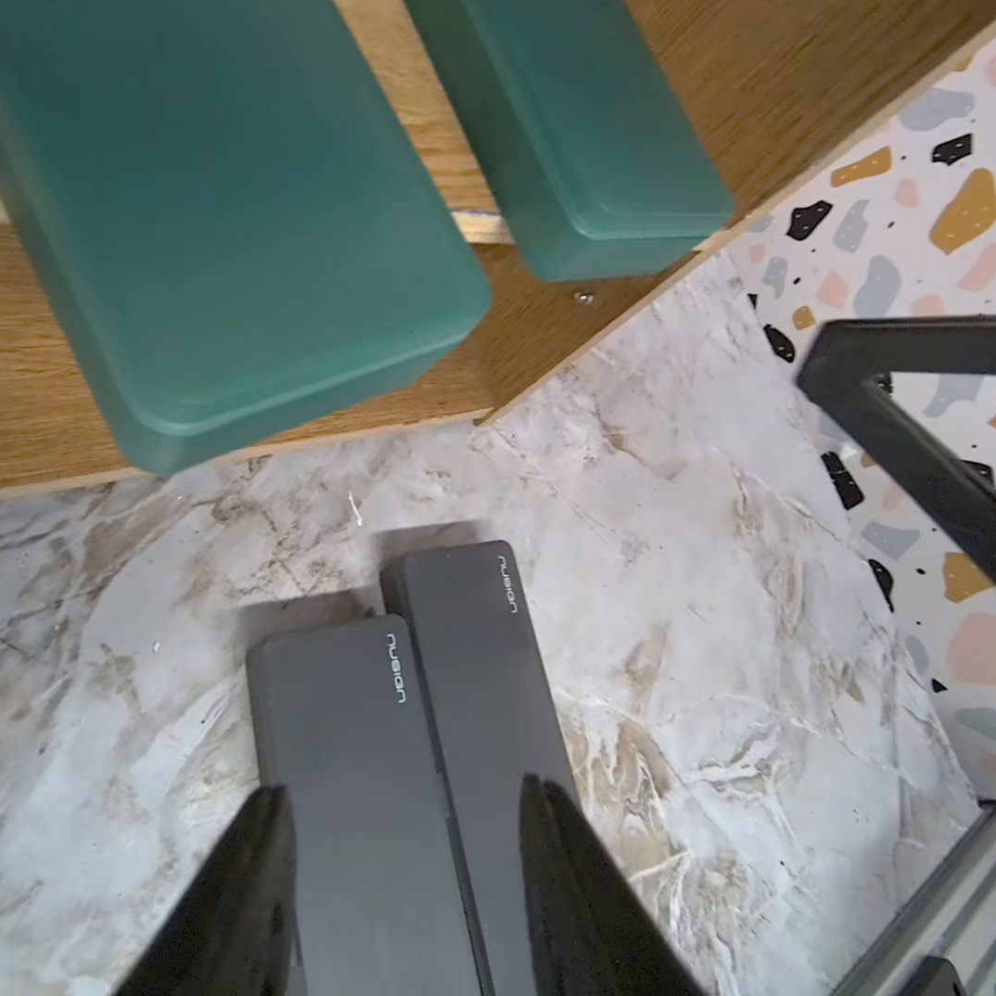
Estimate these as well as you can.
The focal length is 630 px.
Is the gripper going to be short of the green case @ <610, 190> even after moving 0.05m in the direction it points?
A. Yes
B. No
A
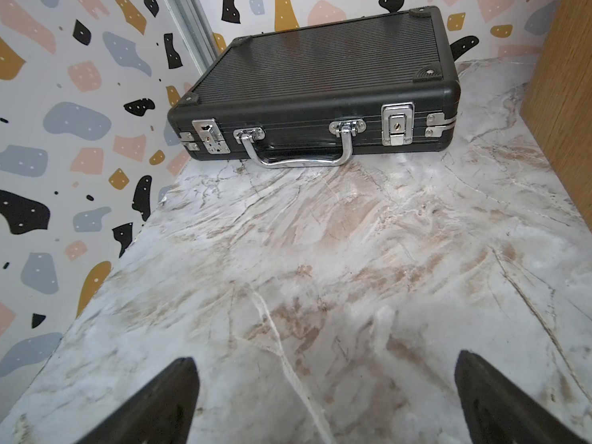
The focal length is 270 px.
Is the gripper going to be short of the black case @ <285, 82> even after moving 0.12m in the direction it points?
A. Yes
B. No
A
